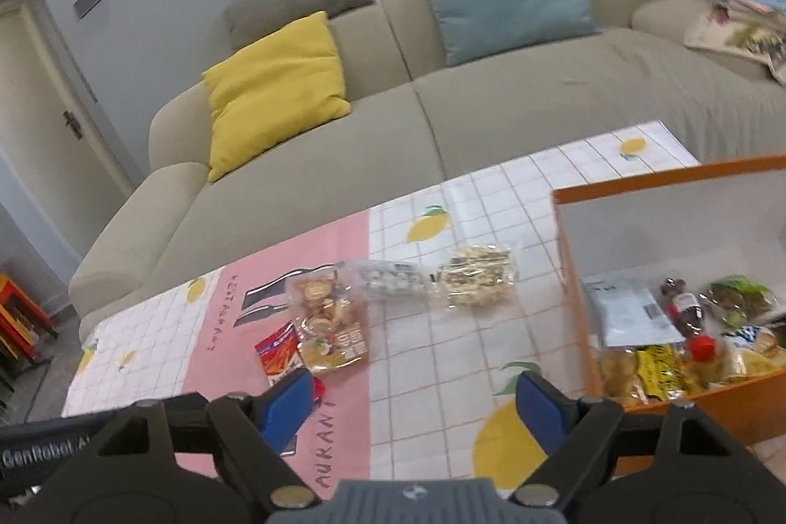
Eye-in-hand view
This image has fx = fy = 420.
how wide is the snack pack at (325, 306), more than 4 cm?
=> yes
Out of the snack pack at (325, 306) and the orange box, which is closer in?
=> orange box
